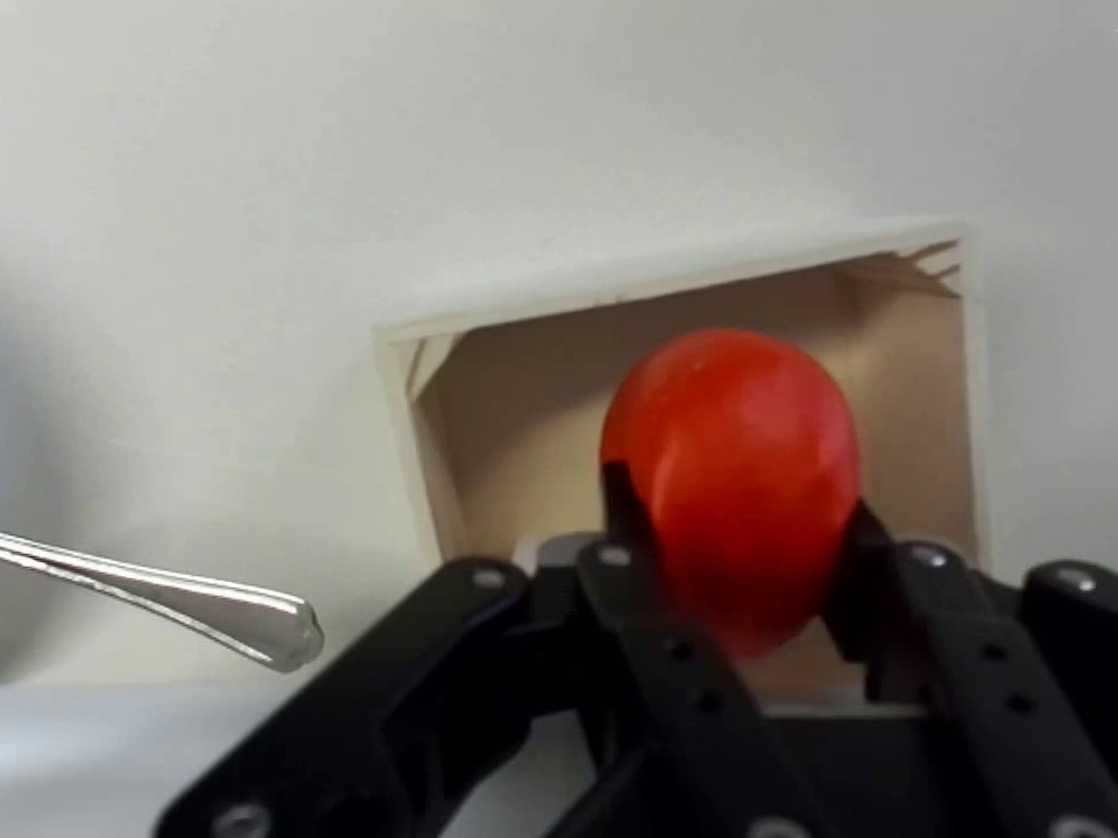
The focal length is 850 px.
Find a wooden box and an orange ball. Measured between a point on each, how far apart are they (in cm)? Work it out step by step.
Wooden box: pixel (501, 374), depth: about 24.4 cm
Orange ball: pixel (728, 428), depth: about 14.0 cm
Offset across the image: about 4.7 cm
Depth offset = 24.4 - 14.0 = 10.4 cm
Distance = sqrt(offset across the image^2 + depth offset^2) = sqrt(4.7^2 + 10.4^2) = 11.4 cm
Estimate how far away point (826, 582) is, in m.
0.14
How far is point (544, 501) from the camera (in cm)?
25.3
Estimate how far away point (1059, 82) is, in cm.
23.5
